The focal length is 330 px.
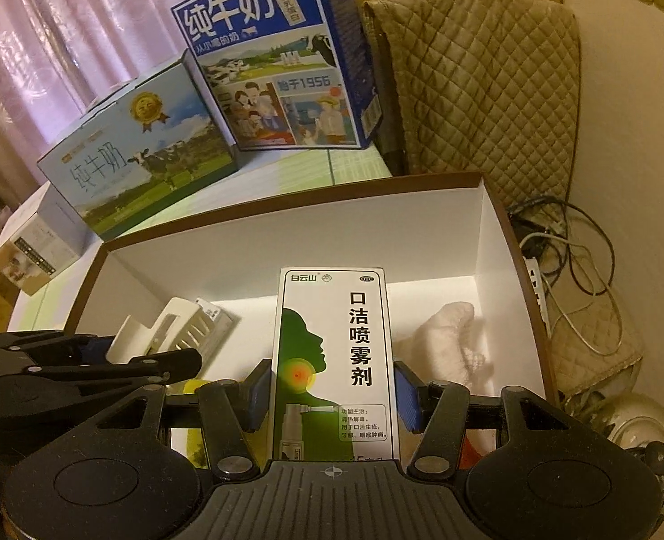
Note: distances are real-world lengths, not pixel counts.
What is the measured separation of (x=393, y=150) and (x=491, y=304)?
398 millimetres

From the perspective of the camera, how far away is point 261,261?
0.286 meters

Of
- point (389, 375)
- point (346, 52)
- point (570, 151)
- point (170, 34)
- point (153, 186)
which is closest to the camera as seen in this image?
point (389, 375)

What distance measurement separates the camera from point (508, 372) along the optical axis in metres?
0.183

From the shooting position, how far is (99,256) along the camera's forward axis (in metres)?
0.271

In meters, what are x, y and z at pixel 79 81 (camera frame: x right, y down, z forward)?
(-1.052, -0.811, 0.940)

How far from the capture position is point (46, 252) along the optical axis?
453mm

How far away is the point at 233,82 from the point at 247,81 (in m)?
0.024

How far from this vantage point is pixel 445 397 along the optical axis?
3.33 inches

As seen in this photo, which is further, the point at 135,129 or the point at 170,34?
the point at 170,34

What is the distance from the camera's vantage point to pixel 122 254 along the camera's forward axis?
28.6 centimetres

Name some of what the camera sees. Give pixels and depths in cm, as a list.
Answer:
- open storage box (490, 228): 20.6 cm

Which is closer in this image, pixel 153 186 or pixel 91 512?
pixel 91 512

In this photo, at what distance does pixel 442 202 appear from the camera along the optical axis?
0.222 m

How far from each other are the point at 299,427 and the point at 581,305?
0.672 meters

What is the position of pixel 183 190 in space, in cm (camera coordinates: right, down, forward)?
(-23.3, -12.8, 48.4)

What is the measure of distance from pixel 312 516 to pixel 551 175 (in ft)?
2.589

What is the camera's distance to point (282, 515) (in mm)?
43
